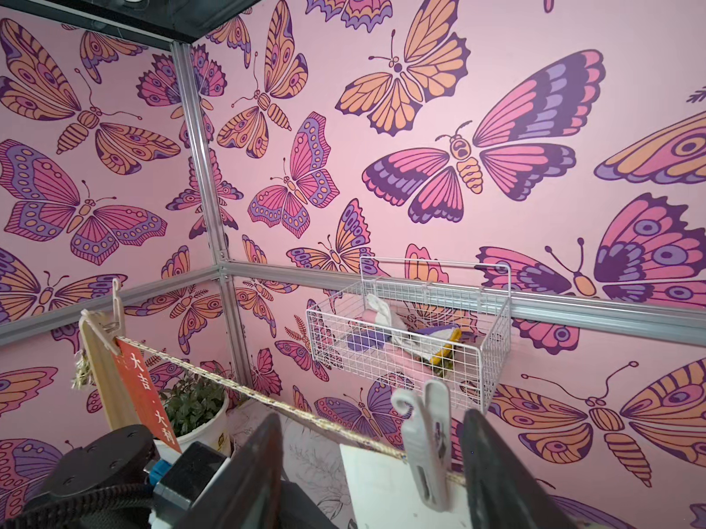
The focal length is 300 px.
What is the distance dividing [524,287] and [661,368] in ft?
0.60

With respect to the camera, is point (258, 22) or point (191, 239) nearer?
point (258, 22)

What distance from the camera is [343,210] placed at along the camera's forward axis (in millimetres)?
614

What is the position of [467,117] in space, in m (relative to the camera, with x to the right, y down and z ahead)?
(0.173, -0.207, 0.435)

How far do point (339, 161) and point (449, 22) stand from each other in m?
0.28

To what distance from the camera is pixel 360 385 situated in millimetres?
702

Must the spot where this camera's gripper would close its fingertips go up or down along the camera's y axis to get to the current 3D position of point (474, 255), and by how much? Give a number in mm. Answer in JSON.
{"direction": "up", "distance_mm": 64}

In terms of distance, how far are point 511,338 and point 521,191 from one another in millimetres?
217

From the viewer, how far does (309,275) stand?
2.170 feet

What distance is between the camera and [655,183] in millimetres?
327

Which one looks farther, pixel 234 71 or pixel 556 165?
pixel 234 71

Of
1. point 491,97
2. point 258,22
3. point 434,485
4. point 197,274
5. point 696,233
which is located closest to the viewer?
point 434,485

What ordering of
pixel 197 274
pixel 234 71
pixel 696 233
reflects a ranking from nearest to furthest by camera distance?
pixel 696 233 → pixel 234 71 → pixel 197 274

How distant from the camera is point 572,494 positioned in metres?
0.47

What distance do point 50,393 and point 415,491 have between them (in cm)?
82.9

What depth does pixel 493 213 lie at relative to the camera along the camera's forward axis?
0.44 metres

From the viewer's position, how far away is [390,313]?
0.45 meters

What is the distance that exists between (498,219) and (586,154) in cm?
12.9

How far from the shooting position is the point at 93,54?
0.67 metres

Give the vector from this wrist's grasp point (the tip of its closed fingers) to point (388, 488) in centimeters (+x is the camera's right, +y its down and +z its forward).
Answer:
(1.3, 6.3, 6.5)

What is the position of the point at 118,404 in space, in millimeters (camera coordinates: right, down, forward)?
(-299, 168, 405)

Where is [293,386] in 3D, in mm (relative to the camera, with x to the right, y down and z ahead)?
(-165, 322, 864)

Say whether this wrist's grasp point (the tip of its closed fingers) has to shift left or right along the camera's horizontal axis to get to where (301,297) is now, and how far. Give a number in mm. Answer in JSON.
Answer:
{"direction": "left", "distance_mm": 133}

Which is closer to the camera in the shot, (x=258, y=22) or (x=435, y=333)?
(x=435, y=333)

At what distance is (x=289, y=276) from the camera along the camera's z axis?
70.0 centimetres

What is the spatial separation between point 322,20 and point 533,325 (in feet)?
2.01

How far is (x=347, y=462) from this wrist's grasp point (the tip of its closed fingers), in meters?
0.10
